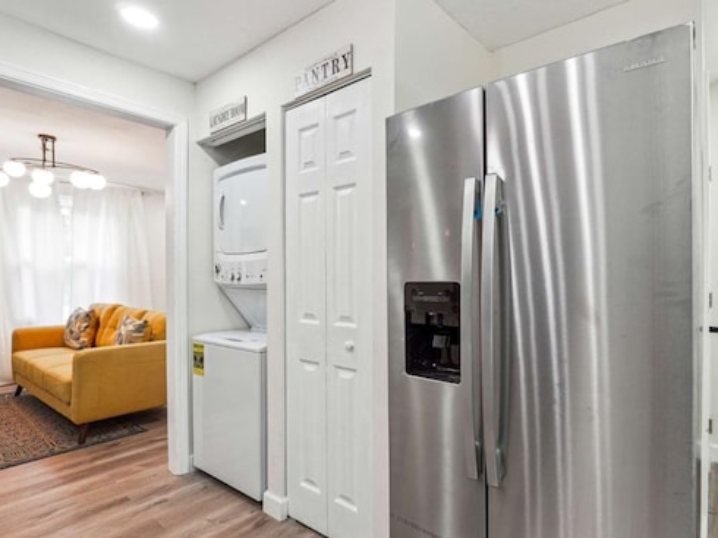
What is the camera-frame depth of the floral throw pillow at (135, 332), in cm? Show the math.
Edges: (116, 331), (150, 331)
True span parallel to the image plane ~ 30.6 cm
Apparent span = 150 - 116 = 34 px
Focal length ~ 420 px
Distance = focal length * true span / apparent span = 420 * 30.6 / 34 = 378.0 cm
